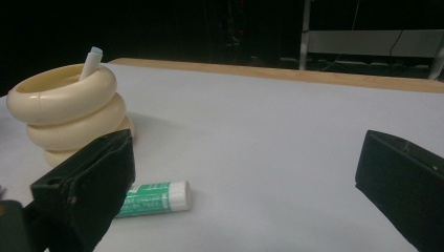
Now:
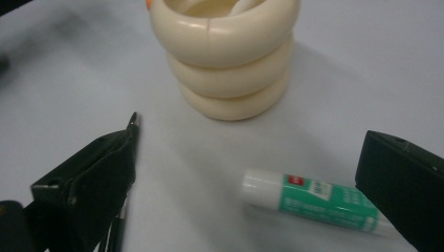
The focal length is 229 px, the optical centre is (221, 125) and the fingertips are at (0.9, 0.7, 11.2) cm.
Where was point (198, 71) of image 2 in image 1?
[44, 130]
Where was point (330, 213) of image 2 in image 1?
[138, 201]
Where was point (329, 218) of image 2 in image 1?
[139, 206]
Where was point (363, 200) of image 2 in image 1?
[161, 185]
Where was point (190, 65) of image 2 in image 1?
[38, 127]
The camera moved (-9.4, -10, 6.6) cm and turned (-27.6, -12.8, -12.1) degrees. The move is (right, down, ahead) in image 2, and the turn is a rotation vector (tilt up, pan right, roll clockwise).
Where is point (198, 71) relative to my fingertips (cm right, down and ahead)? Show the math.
Match in image 1: (44, 130)
Lens distortion: small
With the camera's turn undone = (44, 130) rotated by (27.6, 12.8, 12.1) degrees = (111, -15)
Shift in x = 111 − 198 = -87 px
Pixels from centre = 111 − 221 = -110 px
Depth = (focal length × move right − pixels from centre × move ahead) / shift = (229 × (-9.4) − (-110) × 6.6) / (-87) = (-2152.6 − (-726)) / (-87) = -1426.6 / (-87) = 16.4 cm
Right of the camera = (x − centre x) × depth / focal length = (198 − 221) × 16.4 / 229 = -1.6 cm
Down from the camera = (y − centre y) × depth / focal length = (71 − 125) × 16.4 / 229 = -3.9 cm
From the fingertips = (right, down, depth) − fingertips = (-1.6, -3.9, 16.4) − (0.9, 0.7, 11.2) = (-2.5, -4.6, 5.2) cm
Would closing now pinch that exact spot? no
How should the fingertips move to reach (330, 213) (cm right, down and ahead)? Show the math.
Match in image 1: (138, 201)
Lens distortion: small
With the camera's turn undone = (138, 201) rotated by (27.6, 12.8, 12.1) degrees = (193, 75)
Shift in y = 75 − 213 = -138 px
Pixels from centre = 75 − 125 = -50 px
Depth = (focal length × move down − pixels from centre × move ahead) / shift = (229 × (-10) − (-50) × 6.6) / (-138) = (-2290 − (-330)) / (-138) = -1960 / (-138) = 14.2 cm
Right of the camera = (x − centre x) × depth / focal length = (330 − 221) × 14.2 / 229 = 6.8 cm
Down from the camera = (y − centre y) × depth / focal length = (213 − 125) × 14.2 / 229 = 5.5 cm
From the fingertips = (right, down, depth) − fingertips = (6.8, 5.5, 14.2) − (0.9, 0.7, 11.2) = (5.9, 4.8, 3.0) cm
Would closing now pinch that exact spot? no
